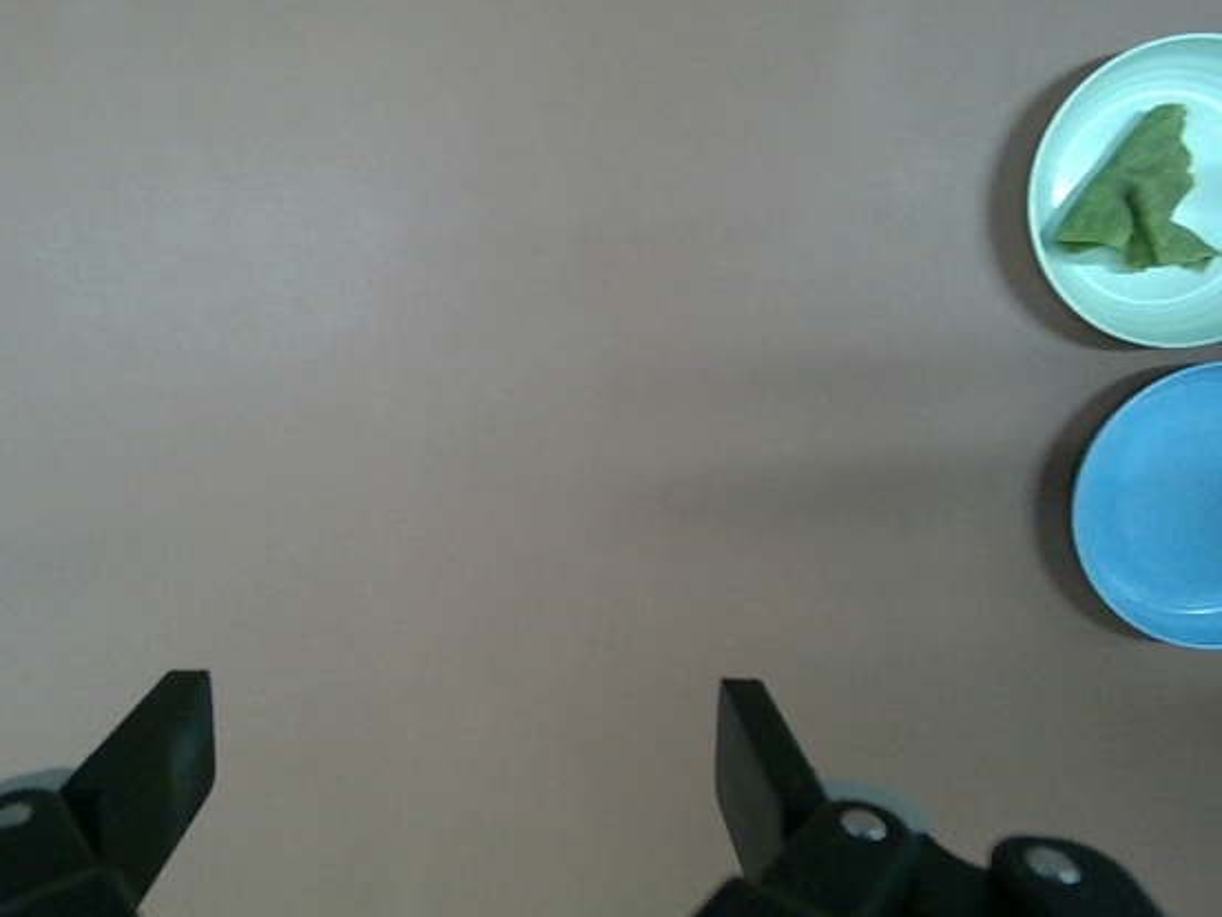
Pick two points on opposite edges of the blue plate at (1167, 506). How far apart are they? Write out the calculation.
Actual size: about 17.0 cm
Opposite edges: (1146, 386), (1146, 634)
Size in the image = 634 - 386 = 248 px
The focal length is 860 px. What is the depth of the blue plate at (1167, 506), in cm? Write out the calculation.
Distance from the camera = focal length * actual size / size in the image = 860 * 17.0 / 248 = 59.0 cm
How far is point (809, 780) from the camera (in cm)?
11.6
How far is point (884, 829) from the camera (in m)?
0.103
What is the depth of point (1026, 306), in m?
0.584
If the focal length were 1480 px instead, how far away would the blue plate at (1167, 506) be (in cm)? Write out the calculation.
Distance from the camera = focal length * actual size / size in the image = 1480 * 17.0 / 248 = 101.5 cm
